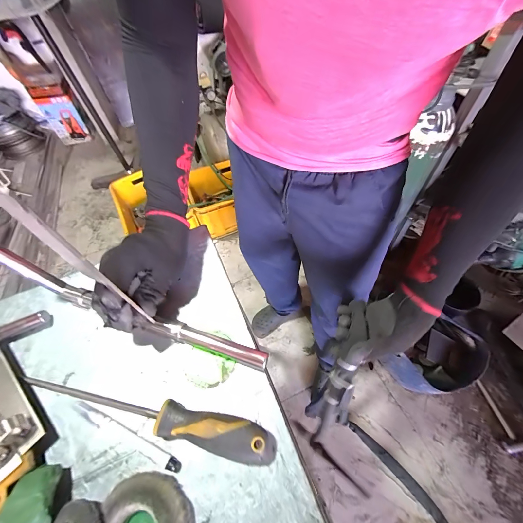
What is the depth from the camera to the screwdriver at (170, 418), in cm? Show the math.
Opposite edges: (25, 378), (277, 451)
Actual span across the line of sight ≈ 27.4 cm
Span in the image = sqrt((277 - 25)^2 + (451 - 378)^2) = 262 px
Focal length ≈ 250 px
Depth = focal length * actual span / span in the image = 250 * 27.4 / 262 = 26.1 cm
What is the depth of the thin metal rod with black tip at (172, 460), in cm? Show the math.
Opposite edges: (77, 405), (181, 469)
Actual span across the line of sight ≈ 12.5 cm
Span in the image = sqrt((181 - 77)^2 + (469 - 405)^2) = 122 px
Depth = focal length * actual span / span in the image = 250 * 12.5 / 122 = 25.6 cm
